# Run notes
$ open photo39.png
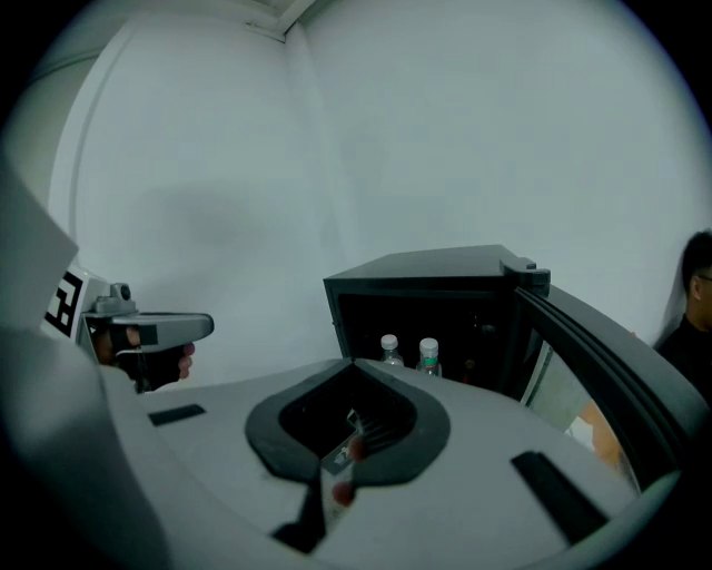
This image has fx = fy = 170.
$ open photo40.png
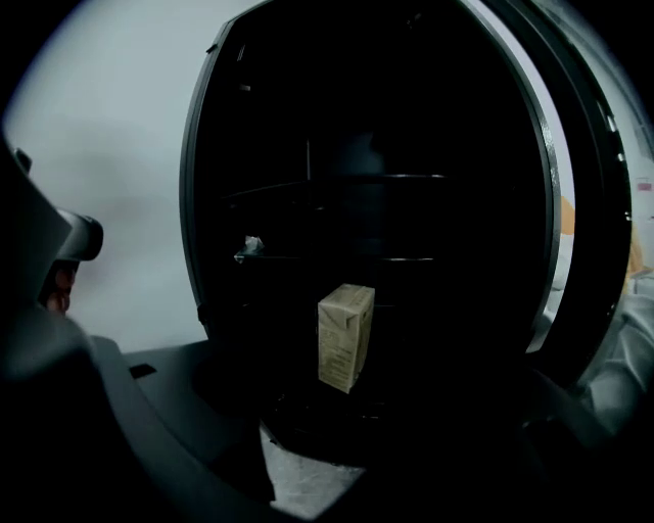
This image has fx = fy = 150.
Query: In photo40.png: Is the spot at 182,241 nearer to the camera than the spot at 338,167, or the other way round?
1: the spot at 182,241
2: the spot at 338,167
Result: 1
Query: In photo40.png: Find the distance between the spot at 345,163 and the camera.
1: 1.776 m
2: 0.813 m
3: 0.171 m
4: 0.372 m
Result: 4
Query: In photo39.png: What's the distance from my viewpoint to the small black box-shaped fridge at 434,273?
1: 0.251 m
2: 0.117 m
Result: 1
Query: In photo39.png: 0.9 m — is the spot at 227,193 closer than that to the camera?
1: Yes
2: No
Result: 1
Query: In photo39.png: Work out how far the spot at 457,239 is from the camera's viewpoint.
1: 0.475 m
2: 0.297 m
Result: 1
